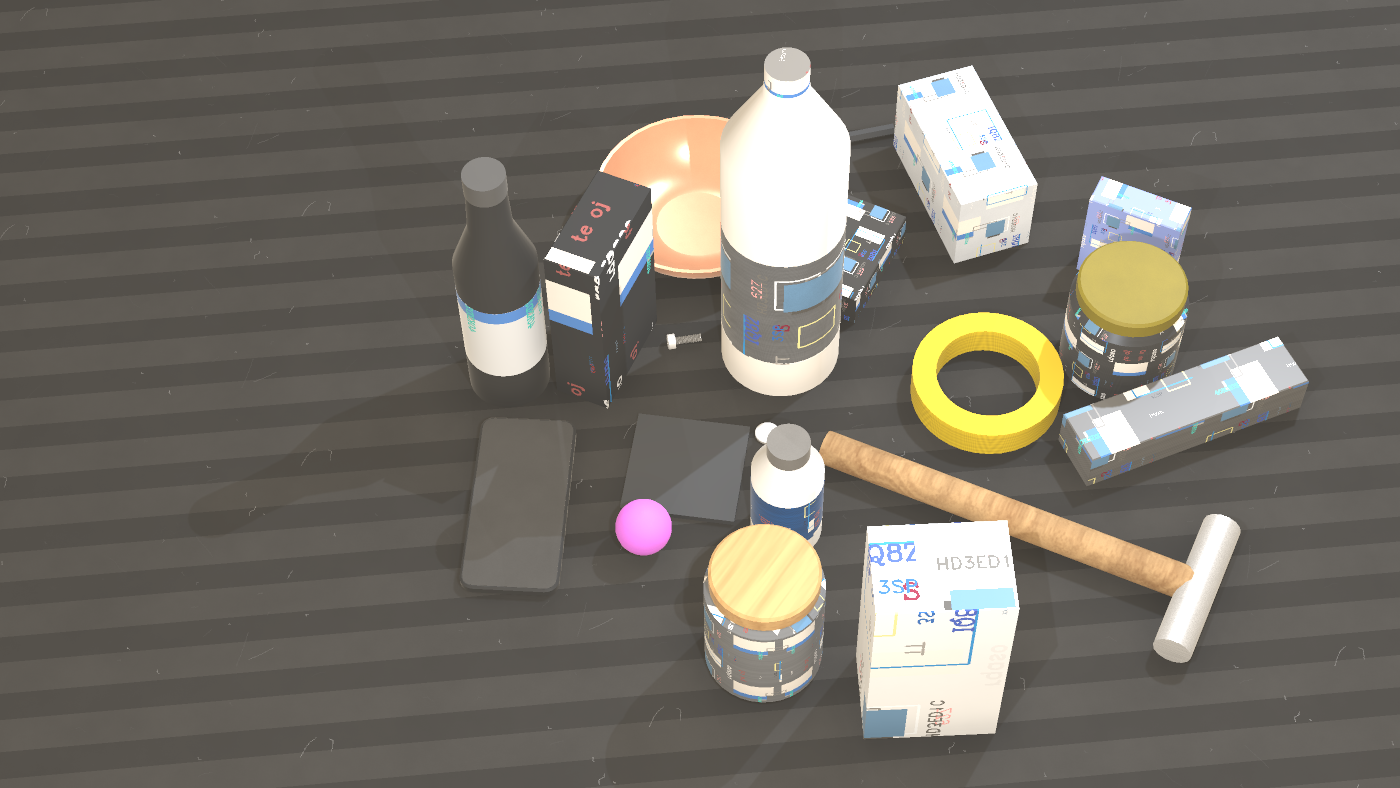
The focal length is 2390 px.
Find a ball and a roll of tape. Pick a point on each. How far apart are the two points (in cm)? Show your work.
Ball: at (643, 527), depth ≈ 166.5 cm
Roll of tape: at (977, 426), depth ≈ 172.5 cm
Difference across the image ≈ 24.9 cm
Depth difference = 172.5 − 166.5 = 6.0 cm
Distance = √(difference across the image² + depth difference²) = √(24.9² + 6.0²) = 25.6 cm
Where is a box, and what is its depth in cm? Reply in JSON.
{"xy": [601, 288], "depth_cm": 165.3}
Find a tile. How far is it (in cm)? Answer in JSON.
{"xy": [687, 467], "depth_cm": 173.1}
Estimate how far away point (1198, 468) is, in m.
1.731
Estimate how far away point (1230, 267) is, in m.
1.836
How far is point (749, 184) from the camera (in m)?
1.585
